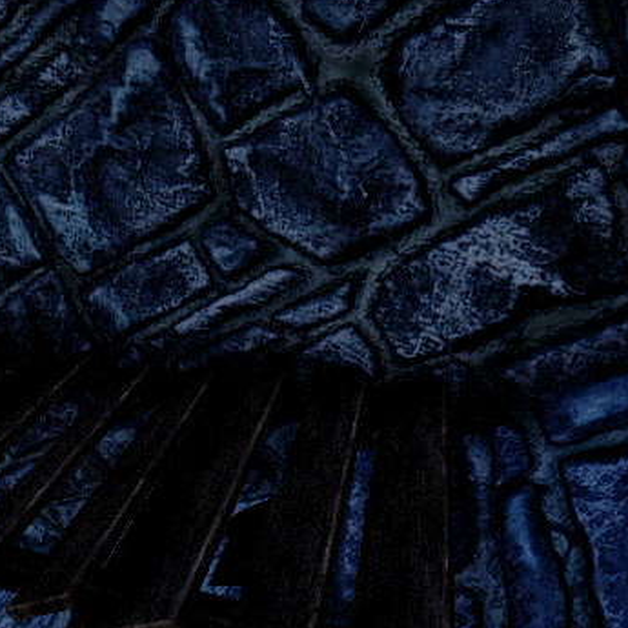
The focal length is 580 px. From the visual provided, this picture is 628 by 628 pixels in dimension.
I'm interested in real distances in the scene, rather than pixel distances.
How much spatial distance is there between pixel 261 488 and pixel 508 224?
202 cm

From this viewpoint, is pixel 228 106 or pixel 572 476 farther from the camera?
pixel 228 106

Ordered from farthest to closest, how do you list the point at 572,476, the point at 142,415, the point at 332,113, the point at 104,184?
the point at 142,415
the point at 104,184
the point at 332,113
the point at 572,476

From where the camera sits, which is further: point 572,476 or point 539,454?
point 539,454

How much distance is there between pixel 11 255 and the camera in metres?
3.29

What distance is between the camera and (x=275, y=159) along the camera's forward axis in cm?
282

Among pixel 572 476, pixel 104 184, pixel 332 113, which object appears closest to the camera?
pixel 572 476

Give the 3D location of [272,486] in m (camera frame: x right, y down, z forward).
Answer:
(-0.27, 1.05, 3.51)

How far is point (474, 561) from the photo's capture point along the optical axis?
2.33 metres

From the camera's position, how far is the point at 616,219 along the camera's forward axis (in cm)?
271

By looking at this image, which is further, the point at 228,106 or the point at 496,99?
the point at 228,106

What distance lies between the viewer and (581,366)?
300 cm

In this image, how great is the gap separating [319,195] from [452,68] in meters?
0.75

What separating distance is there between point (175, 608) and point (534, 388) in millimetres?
2067

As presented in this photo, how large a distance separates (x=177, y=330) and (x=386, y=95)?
1.64 meters

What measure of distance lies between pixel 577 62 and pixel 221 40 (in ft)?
4.72

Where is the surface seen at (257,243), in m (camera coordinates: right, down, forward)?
(-0.31, -0.36, 3.01)

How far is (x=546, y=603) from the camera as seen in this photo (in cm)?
204

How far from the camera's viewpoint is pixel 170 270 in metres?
3.15

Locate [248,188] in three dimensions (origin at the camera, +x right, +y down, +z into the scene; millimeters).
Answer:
(-341, -619, 2899)

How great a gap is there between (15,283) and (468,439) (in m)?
2.74

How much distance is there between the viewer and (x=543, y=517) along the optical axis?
7.81ft

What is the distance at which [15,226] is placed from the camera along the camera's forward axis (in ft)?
10.5
